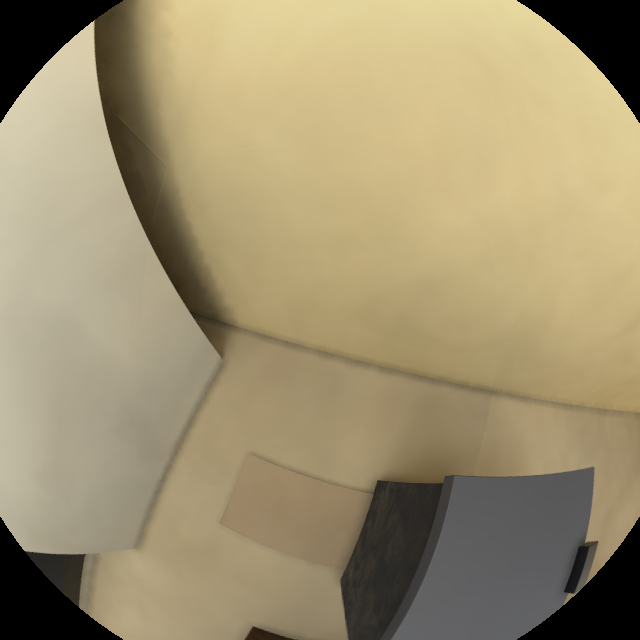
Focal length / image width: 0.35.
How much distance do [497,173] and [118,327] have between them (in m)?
0.870

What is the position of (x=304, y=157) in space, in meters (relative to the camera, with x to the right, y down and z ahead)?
(-0.031, -0.322, 0.368)

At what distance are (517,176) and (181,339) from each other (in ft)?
3.137

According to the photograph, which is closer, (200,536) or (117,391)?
(117,391)

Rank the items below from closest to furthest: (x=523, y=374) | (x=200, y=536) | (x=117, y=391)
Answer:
(x=117, y=391) → (x=200, y=536) → (x=523, y=374)

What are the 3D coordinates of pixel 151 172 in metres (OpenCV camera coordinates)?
(-0.526, -0.461, 0.459)

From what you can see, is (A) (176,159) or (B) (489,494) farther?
(A) (176,159)

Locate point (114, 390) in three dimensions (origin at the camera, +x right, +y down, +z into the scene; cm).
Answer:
(-53.3, 18.3, 39.5)

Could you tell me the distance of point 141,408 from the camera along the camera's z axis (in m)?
0.490

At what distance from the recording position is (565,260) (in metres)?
0.283

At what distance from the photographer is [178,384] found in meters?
0.649

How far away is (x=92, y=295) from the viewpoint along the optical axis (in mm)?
312

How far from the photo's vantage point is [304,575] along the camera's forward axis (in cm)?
38.2

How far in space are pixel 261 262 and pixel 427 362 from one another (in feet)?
2.165

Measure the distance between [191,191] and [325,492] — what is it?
3.259 feet

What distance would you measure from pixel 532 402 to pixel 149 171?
1.776 meters

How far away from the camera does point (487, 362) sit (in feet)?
2.085

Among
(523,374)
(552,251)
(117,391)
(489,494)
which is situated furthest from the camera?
(523,374)

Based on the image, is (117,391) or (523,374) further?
(523,374)

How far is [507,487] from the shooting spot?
17.0cm

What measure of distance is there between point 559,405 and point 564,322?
722 millimetres

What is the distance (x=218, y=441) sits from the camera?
2.250 ft

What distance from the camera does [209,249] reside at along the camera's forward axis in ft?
2.176
